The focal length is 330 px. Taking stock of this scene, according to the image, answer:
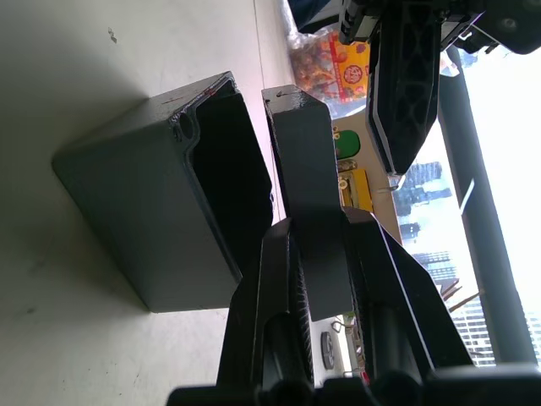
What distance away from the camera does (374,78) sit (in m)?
0.145

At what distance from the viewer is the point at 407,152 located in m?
0.138

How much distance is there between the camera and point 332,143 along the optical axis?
0.088 metres

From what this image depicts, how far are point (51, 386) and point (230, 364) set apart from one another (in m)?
0.069

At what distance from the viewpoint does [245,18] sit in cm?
36.3

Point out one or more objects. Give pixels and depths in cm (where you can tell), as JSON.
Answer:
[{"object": "lid", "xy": [303, 161], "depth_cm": 8.9}, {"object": "box", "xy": [152, 211]}]

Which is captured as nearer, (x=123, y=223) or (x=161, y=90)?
(x=123, y=223)

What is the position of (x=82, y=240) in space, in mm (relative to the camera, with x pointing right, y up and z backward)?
(-62, -13, -108)

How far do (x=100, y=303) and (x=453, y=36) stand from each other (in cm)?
19.7

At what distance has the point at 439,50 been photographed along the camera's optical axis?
138mm

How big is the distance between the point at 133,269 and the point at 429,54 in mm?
147

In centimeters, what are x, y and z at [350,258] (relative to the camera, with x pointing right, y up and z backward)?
(1.8, -1.3, -7.4)

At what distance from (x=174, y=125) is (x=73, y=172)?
0.037 metres

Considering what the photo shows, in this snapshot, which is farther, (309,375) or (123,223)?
(123,223)

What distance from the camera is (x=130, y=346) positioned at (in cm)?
12.4

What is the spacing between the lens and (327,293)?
0.338ft

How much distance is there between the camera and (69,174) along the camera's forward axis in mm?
102

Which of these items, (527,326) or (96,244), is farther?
(527,326)
